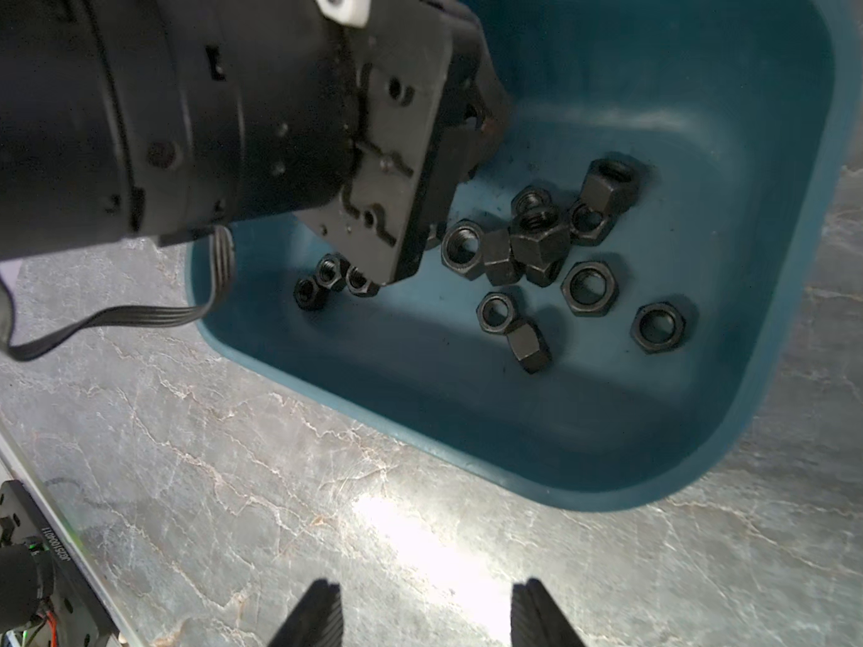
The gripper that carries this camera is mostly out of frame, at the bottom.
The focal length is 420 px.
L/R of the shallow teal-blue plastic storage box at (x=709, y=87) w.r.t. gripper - Right.
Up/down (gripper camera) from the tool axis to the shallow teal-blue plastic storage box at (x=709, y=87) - Up.
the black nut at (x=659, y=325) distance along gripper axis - 9.9 cm.
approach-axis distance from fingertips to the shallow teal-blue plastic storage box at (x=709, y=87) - 11.5 cm.
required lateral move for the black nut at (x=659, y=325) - Right.
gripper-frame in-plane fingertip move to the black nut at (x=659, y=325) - Right: 9.6 cm and up: 2.6 cm.
